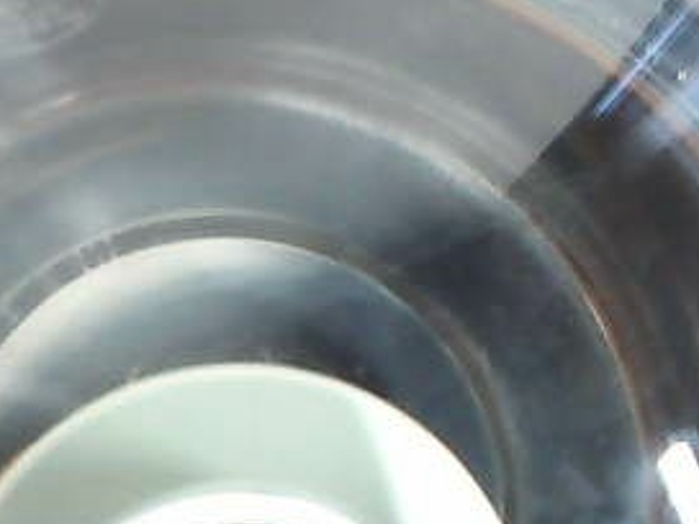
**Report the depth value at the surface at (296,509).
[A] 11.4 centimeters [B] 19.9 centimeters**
[A] 11.4 centimeters

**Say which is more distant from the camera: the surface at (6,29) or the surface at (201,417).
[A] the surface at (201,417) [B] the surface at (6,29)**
[B] the surface at (6,29)

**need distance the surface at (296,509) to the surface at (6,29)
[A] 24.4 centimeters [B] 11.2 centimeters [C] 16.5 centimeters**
[B] 11.2 centimeters

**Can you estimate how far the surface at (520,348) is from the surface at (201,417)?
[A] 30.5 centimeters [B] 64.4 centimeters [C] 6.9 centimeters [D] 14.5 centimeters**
[D] 14.5 centimeters

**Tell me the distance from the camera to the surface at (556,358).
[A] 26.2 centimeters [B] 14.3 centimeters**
[A] 26.2 centimeters

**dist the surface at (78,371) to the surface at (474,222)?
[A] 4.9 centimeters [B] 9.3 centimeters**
[B] 9.3 centimeters

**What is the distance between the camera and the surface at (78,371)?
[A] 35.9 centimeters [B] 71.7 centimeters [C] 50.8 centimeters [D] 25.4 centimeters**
[D] 25.4 centimeters

